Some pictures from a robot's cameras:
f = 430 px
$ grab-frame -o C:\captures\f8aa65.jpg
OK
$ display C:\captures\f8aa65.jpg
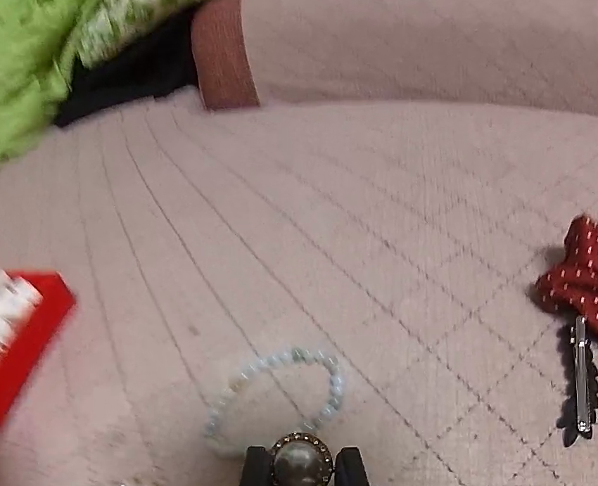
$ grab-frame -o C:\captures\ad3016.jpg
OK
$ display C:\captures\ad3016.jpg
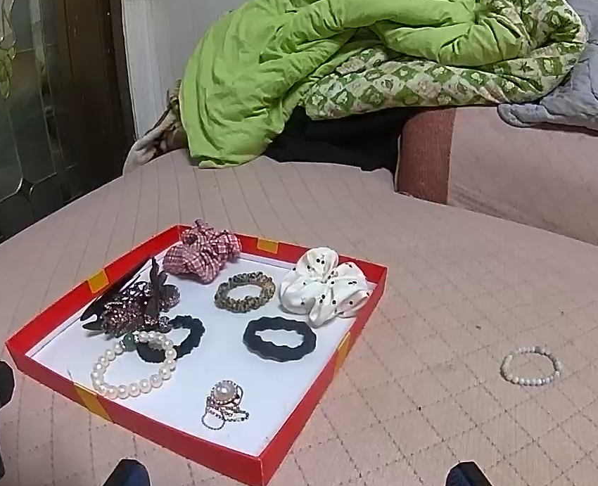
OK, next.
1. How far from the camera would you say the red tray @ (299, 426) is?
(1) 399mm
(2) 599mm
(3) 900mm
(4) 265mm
4
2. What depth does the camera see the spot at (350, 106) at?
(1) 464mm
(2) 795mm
2
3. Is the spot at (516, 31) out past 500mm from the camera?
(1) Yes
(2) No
1
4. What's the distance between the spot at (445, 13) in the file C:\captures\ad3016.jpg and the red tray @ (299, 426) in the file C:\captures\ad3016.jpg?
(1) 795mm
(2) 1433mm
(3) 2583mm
1
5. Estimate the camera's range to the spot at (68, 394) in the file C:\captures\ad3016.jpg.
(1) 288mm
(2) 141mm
1
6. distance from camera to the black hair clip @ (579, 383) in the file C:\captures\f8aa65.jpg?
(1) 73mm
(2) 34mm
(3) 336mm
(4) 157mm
4
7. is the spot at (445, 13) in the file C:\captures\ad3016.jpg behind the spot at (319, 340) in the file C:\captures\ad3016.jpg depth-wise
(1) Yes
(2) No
1
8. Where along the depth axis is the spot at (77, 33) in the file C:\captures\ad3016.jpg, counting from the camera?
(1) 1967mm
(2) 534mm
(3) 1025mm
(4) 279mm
3
